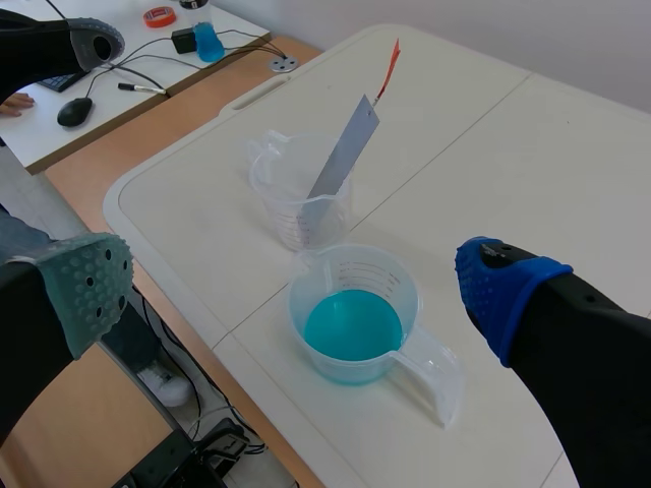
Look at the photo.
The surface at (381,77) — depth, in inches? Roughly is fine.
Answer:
22 inches
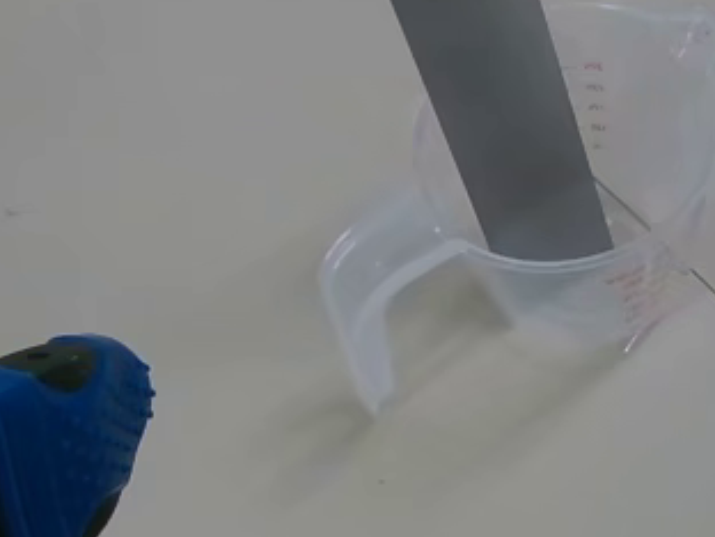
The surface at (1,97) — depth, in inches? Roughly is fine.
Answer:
18 inches
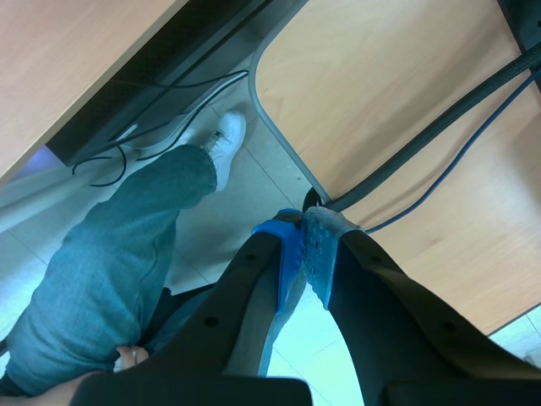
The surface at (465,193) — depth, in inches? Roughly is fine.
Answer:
15 inches
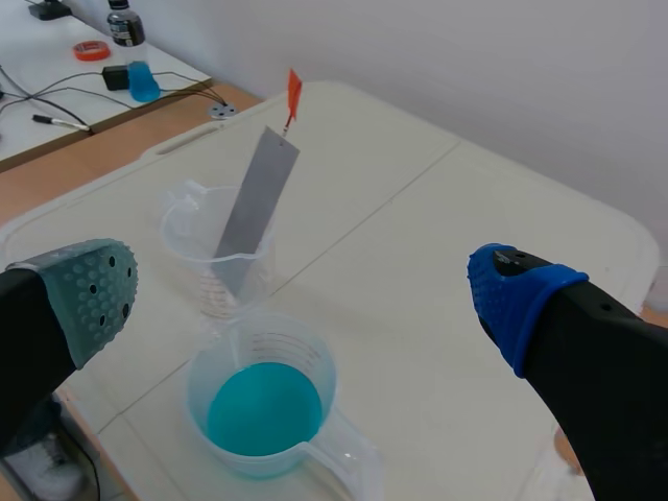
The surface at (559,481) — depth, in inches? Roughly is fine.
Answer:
12 inches
